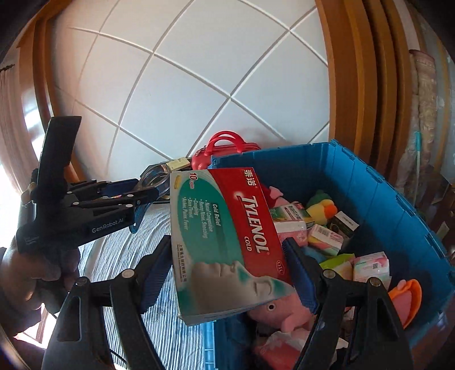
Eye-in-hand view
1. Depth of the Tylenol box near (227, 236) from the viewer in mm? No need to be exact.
108
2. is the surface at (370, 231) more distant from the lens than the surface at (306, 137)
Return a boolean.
False
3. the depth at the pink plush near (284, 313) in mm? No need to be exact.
220
